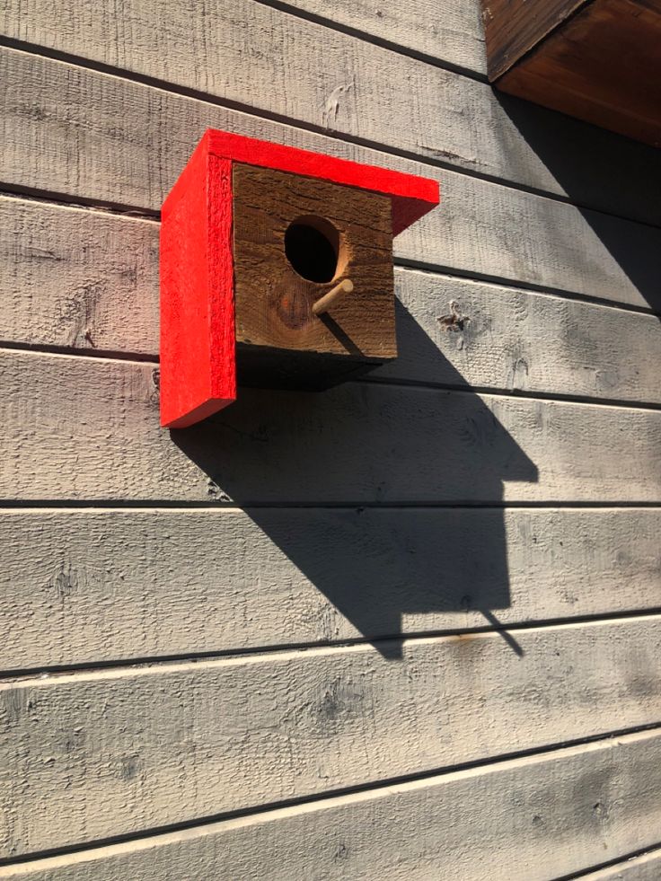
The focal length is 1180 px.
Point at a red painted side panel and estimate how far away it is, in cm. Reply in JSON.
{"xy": [196, 295], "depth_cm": 82.3}
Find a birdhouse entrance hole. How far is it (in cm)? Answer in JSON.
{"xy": [312, 248], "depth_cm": 89.2}
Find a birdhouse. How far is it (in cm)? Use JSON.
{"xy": [277, 272], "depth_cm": 82.4}
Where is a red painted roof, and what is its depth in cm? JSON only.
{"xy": [328, 169], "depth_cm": 86.5}
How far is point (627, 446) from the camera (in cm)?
116.7
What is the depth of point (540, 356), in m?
1.120
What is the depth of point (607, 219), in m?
1.208
